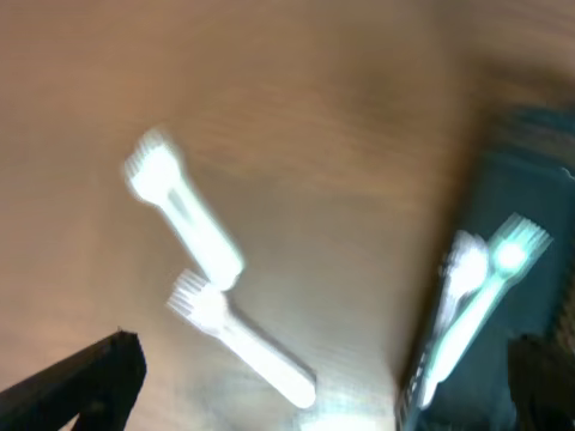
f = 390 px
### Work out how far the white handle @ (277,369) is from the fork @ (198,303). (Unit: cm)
9.5

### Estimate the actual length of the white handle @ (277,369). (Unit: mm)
105

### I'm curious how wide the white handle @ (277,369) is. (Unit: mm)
28

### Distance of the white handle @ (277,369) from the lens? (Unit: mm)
357

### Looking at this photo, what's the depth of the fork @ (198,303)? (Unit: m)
0.362

